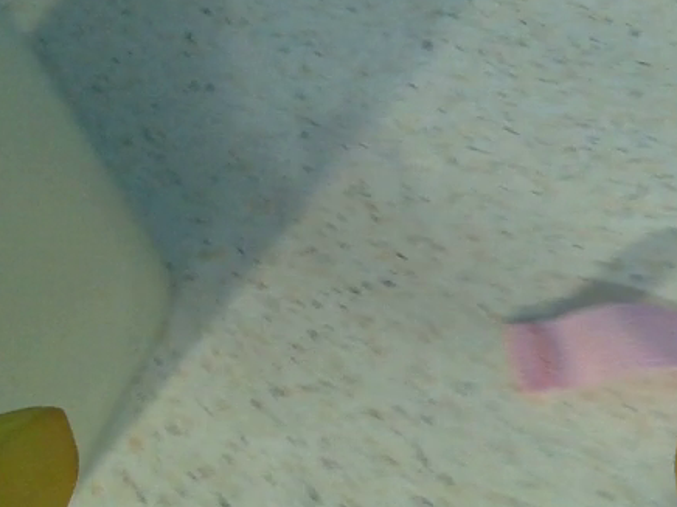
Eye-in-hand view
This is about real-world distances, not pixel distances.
Pixel 503,279 lies at a distance from pixel 373,25 of about 12.6 cm.
In this photo, of pixel 373,25 and pixel 320,327, the more distant one is pixel 373,25.
For pixel 187,332 versus pixel 350,76, closer to the camera is pixel 187,332.
The camera sees pixel 615,48 at a depth of 25.8 cm.
Comparing how far pixel 503,279 and pixel 146,28 are from the camera, the nearer is pixel 503,279.
